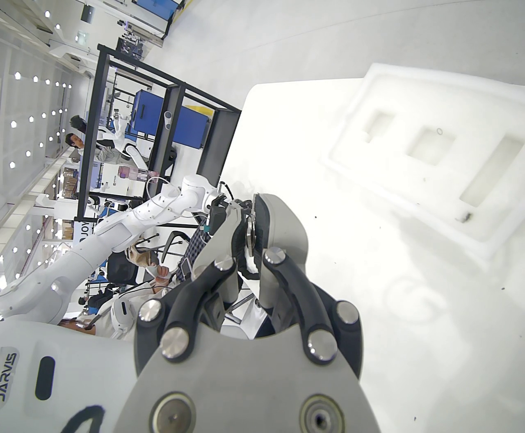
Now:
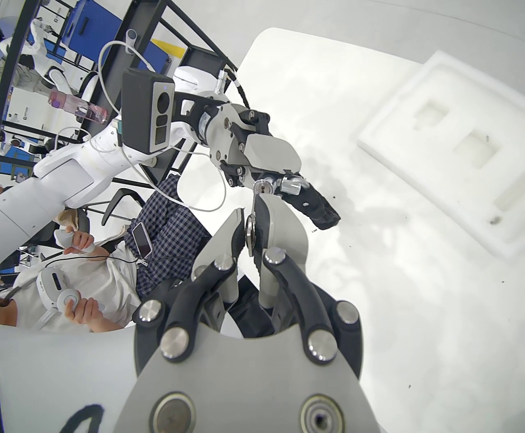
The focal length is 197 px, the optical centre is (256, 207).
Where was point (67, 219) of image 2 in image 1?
[142, 260]
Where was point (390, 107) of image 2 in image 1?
[342, 127]
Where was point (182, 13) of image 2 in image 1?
[197, 90]
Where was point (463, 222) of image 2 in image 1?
[427, 226]
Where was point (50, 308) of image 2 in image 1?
[117, 329]
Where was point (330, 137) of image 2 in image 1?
[306, 163]
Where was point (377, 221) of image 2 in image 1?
[354, 235]
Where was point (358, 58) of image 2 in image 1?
[319, 90]
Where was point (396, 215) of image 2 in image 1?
[370, 227]
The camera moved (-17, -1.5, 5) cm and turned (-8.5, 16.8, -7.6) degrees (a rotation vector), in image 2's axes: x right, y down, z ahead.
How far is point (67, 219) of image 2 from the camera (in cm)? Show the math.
Same point in image 1: (142, 260)
Lens distortion: too large to triangulate
Estimated depth ~ 154.1 cm
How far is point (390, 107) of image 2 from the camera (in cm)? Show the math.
Same point in image 1: (342, 127)
Lens distortion: too large to triangulate
Estimated depth ~ 34.9 cm
